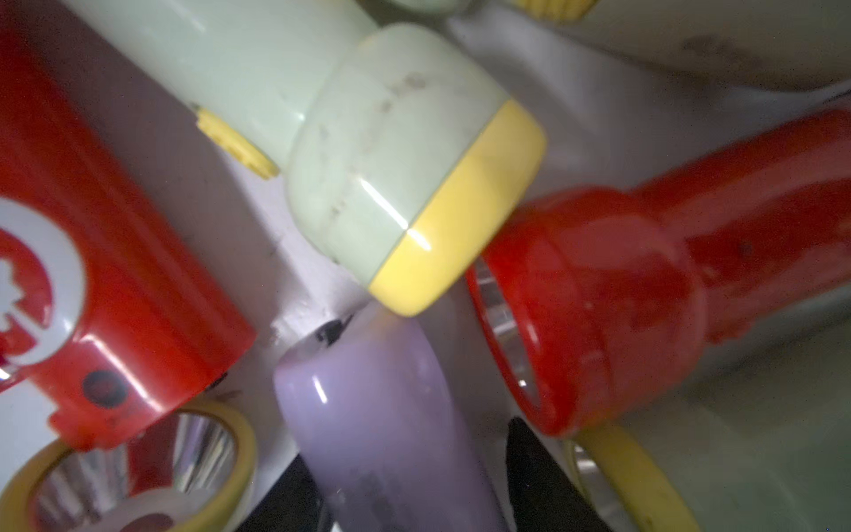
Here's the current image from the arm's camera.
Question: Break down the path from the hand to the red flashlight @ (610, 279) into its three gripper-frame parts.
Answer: right by 3.1 cm, up by 6.3 cm and back by 1.8 cm

